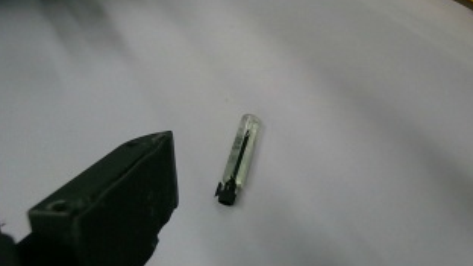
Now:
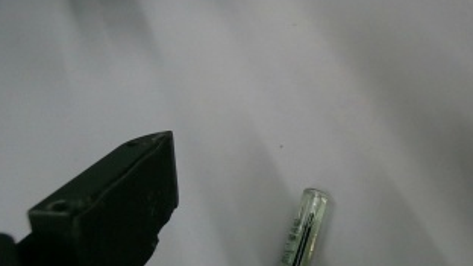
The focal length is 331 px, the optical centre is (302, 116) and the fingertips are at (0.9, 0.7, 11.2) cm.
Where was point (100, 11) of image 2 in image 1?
[82, 34]
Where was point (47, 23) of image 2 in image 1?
[38, 46]
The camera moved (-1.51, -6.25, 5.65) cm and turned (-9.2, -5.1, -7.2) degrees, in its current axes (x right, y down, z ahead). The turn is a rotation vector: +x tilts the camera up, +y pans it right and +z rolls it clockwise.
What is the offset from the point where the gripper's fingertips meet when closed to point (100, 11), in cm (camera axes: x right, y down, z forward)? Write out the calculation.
Match in image 1: (82, 34)
Lens distortion: small
Corrected for the turn = (82, 34) rotated by (9.2, 5.1, 7.2) degrees = (126, -45)
Disparity in y = -45 − 11 = -56 px
Pixels from centre = -45 − 116 = -161 px
Depth = (focal length × move down − pixels from centre × move ahead) ÷ disparity = (331 × (-6.25) − (-161) × 5.65) ÷ (-56) = (-2068.75 − (-909.65)) ÷ (-56) = -1159.1 ÷ (-56) = 20.7 cm
Right of the camera ≈ -12.8 cm
Down from the camera ≈ -6.6 cm
From the fingertips = (right, down, depth) − fingertips = (-12.8, -6.6, 20.7) − (0.9, 0.7, 11.2) = (-13.7, -7.3, 9.5) cm
Would the fingertips close on that exact spot? no
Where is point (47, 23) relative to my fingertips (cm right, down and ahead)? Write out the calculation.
Match in image 1: (38, 46)
Lens distortion: small
Corrected for the turn = (38, 46) rotated by (9.2, 5.1, 7.2) degrees = (84, -37)
Disparity in y = -37 − 23 = -60 px
Pixels from centre = -37 − 116 = -153 px
Depth = (focal length × move down − pixels from centre × move ahead) ÷ disparity = (331 × (-6.25) − (-153) × 5.65) ÷ (-60) = (-2068.75 − (-864.45)) ÷ (-60) = -1204.3 ÷ (-60) = 20.1 cm
Right of the camera = (x − centre x) × depth ÷ focal length = (47 − 302) × 20.1 ÷ 331 = -15.5 cm
Down from the camera = (y − centre y) × depth ÷ focal length = (23 − 116) × 20.1 ÷ 331 = -5.6 cm
From the fingertips = (right, down, depth) − fingertips = (-15.5, -5.6, 20.1) − (0.9, 0.7, 11.2) = (-16.4, -6.3, 8.9) cm
Would the fingertips close on that exact spot? no
